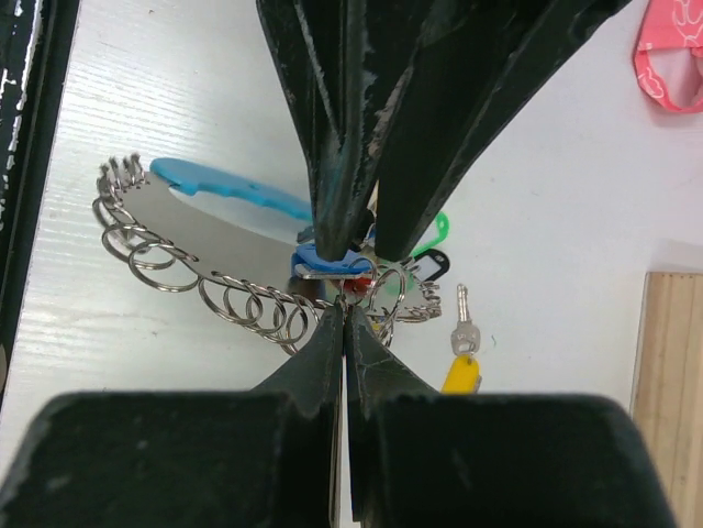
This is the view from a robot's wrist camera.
**Question:** Give me the depth of the surface at (604,367). I need it in centimeters.
**Answer:** About 38.4 centimetres.

**Question:** Depth to the surface at (238,107), please. I need it in centimeters.
**Answer:** About 25.3 centimetres.

**Question:** What's the straight distance from the surface at (589,70) over to the surface at (604,367) (centimeters)?
**Answer:** About 26.1 centimetres.

**Question:** depth from camera for the surface at (264,86)
I need it in centimeters.
**Answer:** About 25.8 centimetres.

**Question:** The surface at (520,253) is further than the surface at (65,68) by how much (centimeters)?
**Answer:** About 12.2 centimetres.

